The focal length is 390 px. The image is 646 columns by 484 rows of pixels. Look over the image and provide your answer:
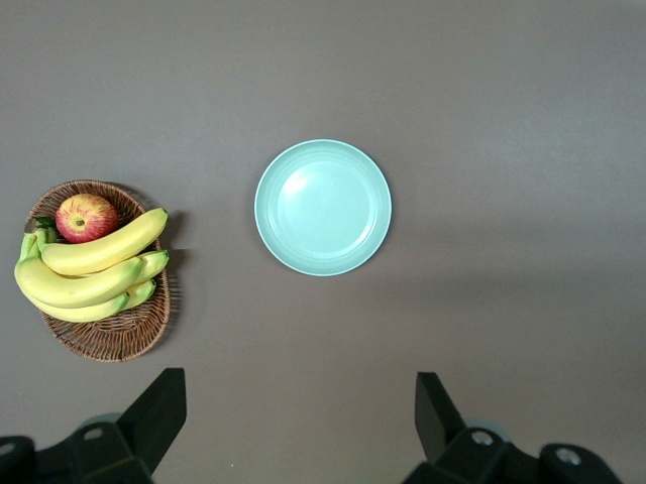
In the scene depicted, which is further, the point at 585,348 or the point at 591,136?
the point at 585,348

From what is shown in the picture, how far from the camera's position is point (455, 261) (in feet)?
1.97

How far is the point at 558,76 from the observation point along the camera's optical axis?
1.828 ft

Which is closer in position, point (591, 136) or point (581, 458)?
point (581, 458)

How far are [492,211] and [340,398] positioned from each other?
380mm

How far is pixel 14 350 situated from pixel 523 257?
0.83 m

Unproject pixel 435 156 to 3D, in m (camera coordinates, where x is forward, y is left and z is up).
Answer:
(0.577, -0.162, 0.133)

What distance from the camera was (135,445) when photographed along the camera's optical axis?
11.2 cm

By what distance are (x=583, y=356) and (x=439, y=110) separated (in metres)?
0.45

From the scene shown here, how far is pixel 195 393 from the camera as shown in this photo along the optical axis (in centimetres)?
64.0

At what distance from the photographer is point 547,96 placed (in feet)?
1.84

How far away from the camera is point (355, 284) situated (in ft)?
1.99

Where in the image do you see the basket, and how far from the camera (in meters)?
[127, 334], 0.615 meters

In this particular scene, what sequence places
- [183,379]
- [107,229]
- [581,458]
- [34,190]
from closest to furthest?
[581,458] → [183,379] → [107,229] → [34,190]

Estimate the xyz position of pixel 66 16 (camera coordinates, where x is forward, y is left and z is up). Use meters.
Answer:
(0.557, 0.373, 0.330)

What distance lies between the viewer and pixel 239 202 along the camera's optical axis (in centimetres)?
59.1

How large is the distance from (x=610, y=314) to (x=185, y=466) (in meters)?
0.74

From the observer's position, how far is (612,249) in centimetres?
59.2
